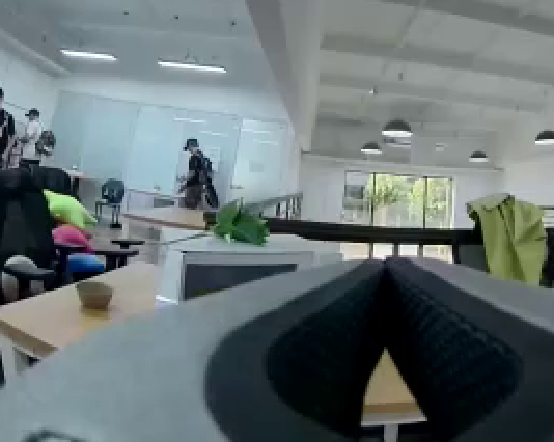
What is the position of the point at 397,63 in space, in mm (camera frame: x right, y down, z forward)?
(1898, -2543, 4425)

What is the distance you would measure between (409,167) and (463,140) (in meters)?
1.25

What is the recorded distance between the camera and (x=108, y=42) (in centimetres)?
540.4

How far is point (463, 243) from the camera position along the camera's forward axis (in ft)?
4.32

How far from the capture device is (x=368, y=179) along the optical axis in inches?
219.87

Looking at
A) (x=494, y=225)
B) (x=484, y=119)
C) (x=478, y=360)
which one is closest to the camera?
(x=478, y=360)

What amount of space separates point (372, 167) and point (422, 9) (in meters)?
3.09

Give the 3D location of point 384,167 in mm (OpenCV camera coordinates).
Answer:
(1944, -931, 5524)

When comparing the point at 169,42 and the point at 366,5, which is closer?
the point at 366,5

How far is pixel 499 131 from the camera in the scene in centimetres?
492.9

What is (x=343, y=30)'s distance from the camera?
4.05 meters

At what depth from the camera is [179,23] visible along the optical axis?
473.2 cm

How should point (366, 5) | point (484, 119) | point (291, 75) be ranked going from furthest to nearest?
point (484, 119)
point (366, 5)
point (291, 75)

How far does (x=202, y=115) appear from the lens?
5538 mm

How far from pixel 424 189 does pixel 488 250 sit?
4565mm

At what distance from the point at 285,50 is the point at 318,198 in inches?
155.93

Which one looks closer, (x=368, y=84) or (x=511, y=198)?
(x=511, y=198)

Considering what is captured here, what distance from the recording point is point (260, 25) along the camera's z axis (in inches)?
69.60

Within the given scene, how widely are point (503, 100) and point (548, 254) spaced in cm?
509.6

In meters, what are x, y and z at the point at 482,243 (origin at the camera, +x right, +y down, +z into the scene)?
(0.919, 0.164, 1.293)

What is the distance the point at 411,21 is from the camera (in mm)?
3255

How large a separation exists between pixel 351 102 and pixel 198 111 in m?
2.85

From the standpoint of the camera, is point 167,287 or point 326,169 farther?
point 326,169
